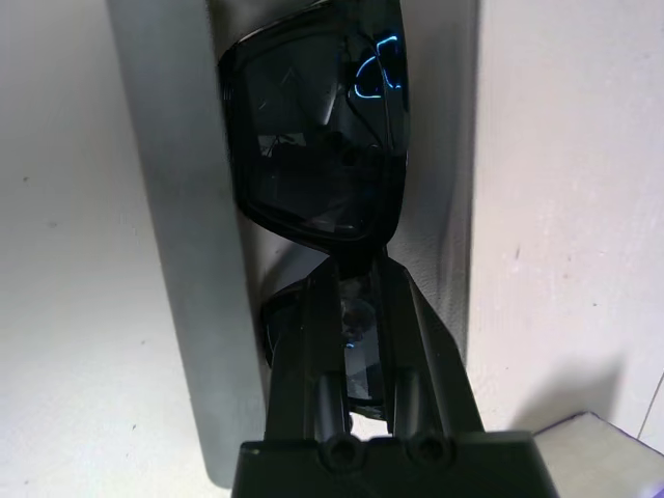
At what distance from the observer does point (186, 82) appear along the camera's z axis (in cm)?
12.2

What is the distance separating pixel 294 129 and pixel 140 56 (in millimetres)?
51

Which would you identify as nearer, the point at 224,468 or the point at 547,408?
the point at 224,468

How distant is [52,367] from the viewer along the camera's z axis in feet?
0.44

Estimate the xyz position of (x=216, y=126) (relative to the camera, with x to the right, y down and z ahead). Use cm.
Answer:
(-3.2, -3.5, 11.7)

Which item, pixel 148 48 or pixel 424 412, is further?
pixel 148 48

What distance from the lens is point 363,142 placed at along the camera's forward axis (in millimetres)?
115

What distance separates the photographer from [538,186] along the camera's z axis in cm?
19.7

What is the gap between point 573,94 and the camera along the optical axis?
0.620 ft

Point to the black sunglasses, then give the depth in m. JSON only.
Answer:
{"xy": [310, 144], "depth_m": 0.113}

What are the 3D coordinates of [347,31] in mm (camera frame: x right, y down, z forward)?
(5, -57, 106)

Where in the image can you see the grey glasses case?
[176, 209]

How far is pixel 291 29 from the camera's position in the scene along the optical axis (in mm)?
106

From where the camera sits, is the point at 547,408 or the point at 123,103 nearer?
the point at 123,103

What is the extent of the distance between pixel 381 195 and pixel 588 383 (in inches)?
9.43

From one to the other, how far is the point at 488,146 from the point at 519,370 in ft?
0.44

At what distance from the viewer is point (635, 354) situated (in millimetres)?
278

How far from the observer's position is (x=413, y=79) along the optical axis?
0.15 metres
